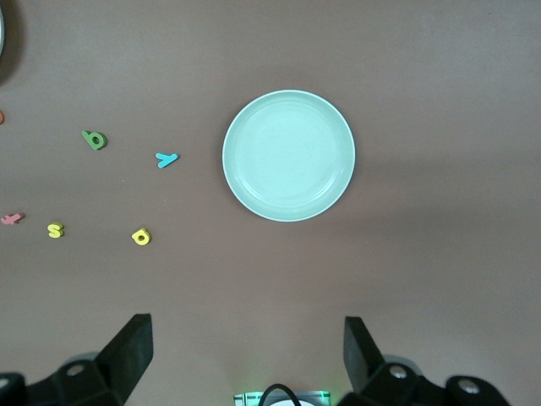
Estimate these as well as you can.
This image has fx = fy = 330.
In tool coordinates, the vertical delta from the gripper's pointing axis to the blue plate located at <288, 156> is 9.3 cm up.
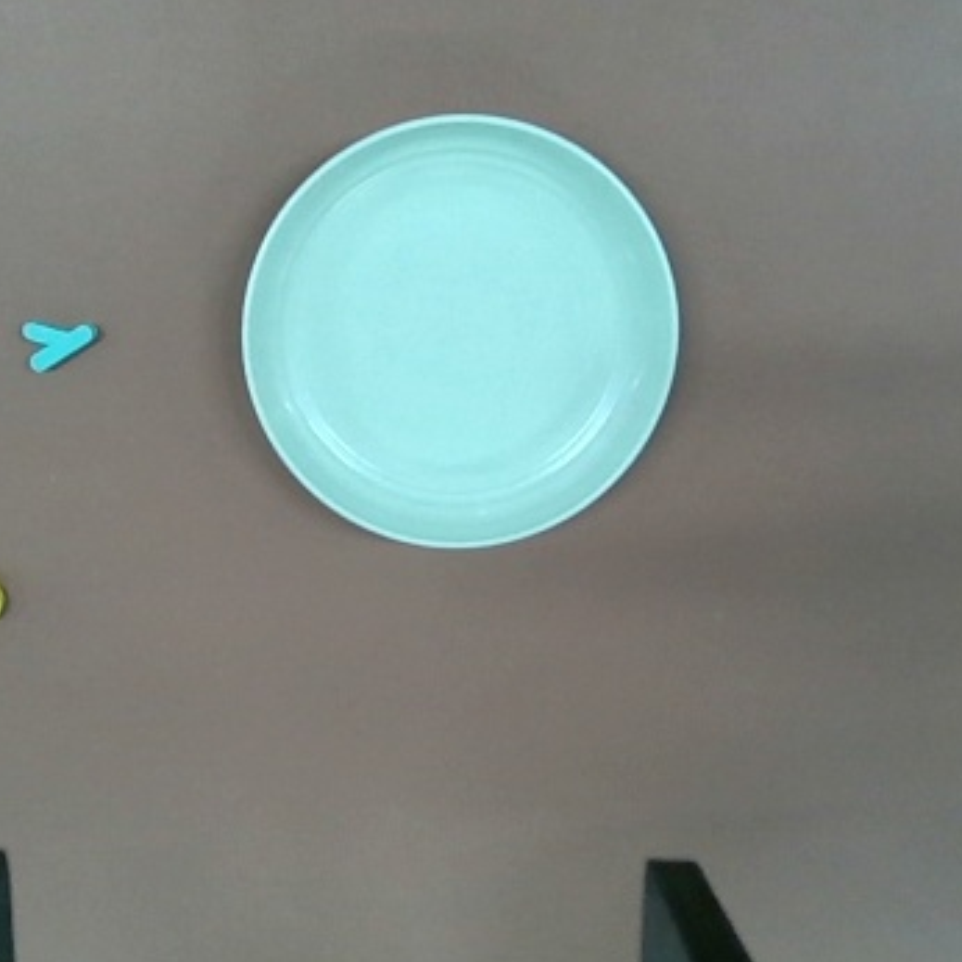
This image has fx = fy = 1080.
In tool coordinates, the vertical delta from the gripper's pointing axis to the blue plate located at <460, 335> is 9.3 cm up.
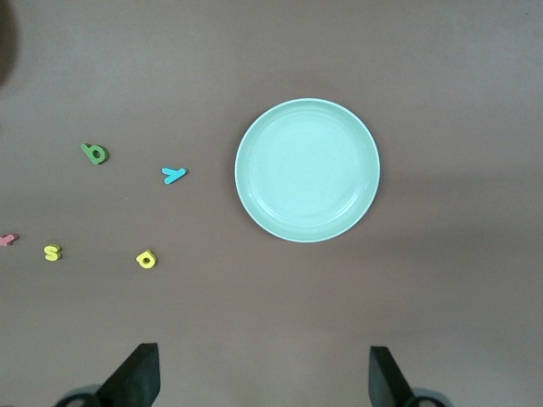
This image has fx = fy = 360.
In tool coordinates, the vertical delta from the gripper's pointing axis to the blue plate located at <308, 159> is 10.9 cm up.
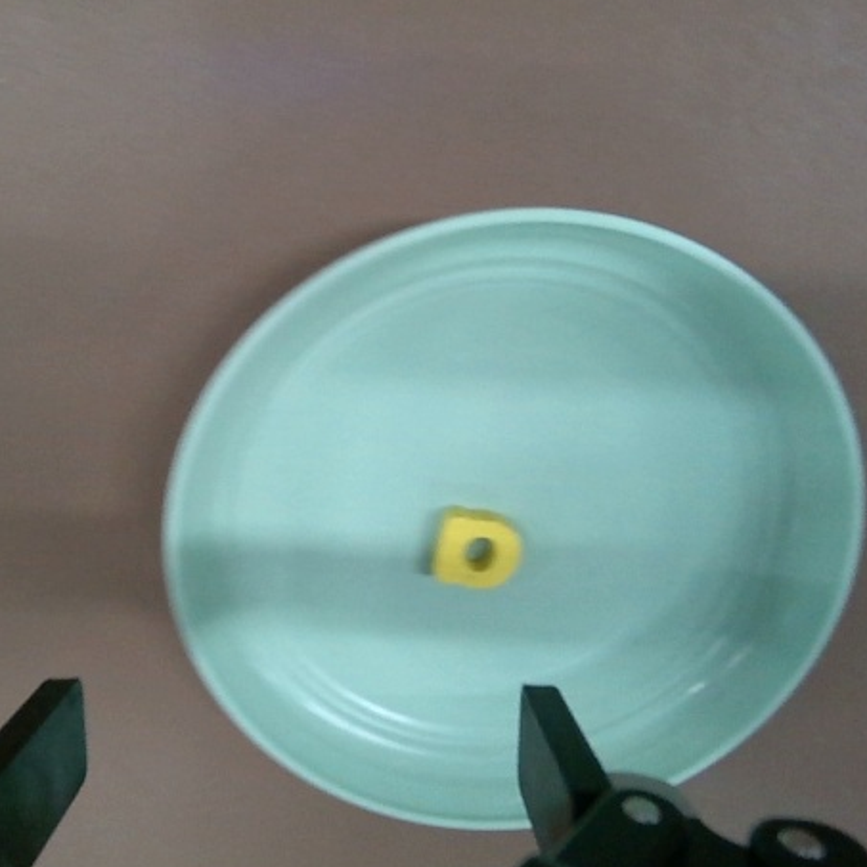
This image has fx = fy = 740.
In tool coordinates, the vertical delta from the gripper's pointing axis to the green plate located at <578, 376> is 6.9 cm up.
